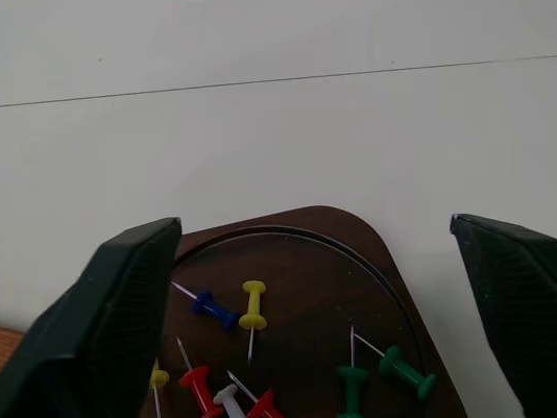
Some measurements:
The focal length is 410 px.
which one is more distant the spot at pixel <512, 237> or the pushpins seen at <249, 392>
The more distant is the pushpins seen at <249, 392>.
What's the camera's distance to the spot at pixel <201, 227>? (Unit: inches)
Approximately 6.4 inches.
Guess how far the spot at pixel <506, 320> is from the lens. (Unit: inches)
About 3.1 inches.
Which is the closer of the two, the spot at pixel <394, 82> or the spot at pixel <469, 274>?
the spot at pixel <469, 274>
